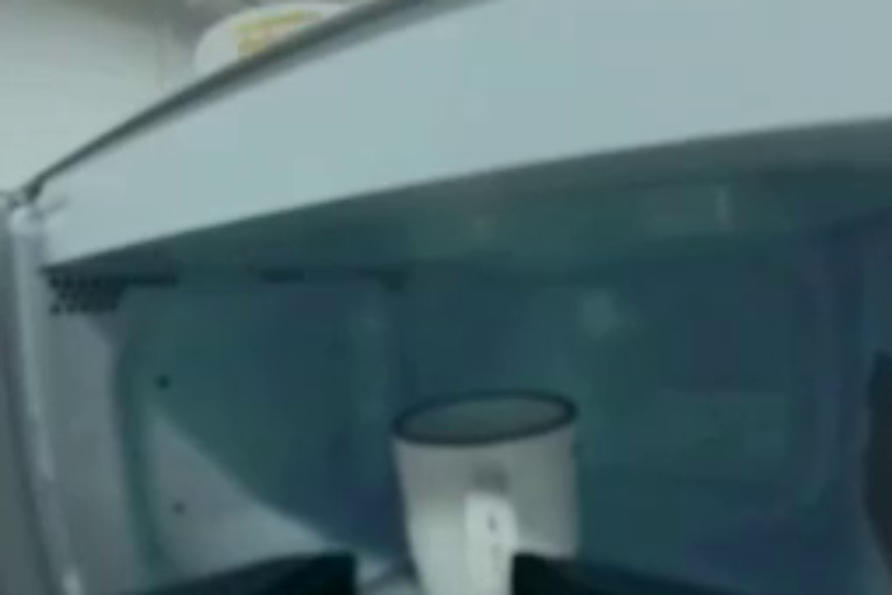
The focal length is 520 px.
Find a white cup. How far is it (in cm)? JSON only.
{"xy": [487, 463], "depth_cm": 17.3}
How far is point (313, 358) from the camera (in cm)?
31.5
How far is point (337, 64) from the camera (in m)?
0.092
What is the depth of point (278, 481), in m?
0.289
